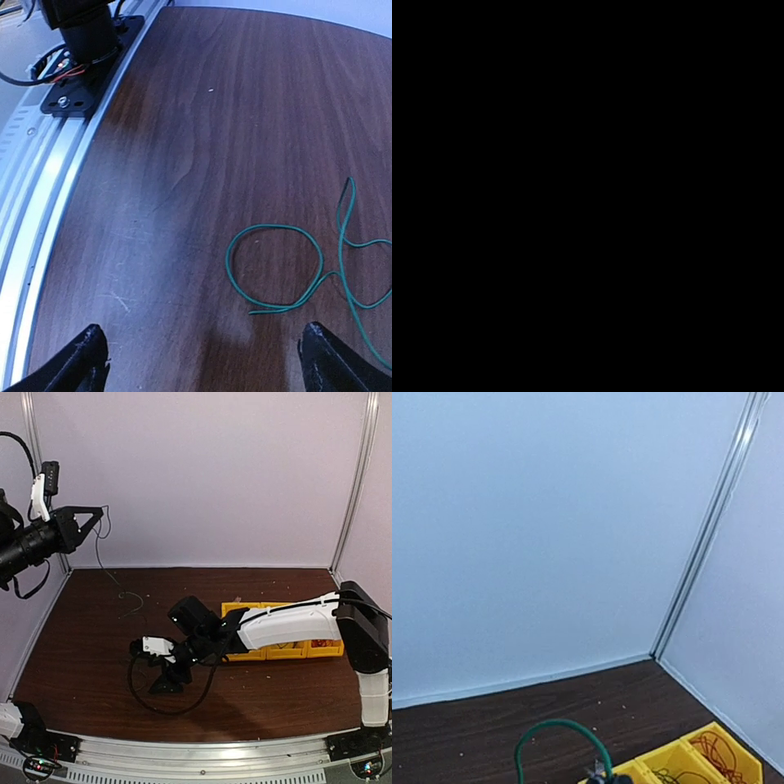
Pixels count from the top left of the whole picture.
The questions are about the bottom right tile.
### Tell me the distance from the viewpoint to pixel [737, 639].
Depth: 0.908 meters.

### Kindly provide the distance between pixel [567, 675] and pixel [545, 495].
0.439 meters or so.

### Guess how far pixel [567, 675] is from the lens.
Roughly 0.887 meters from the viewpoint.

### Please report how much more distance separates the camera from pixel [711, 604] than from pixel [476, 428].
0.444 meters, approximately.

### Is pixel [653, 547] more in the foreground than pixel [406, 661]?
no

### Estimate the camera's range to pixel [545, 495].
About 0.654 meters.

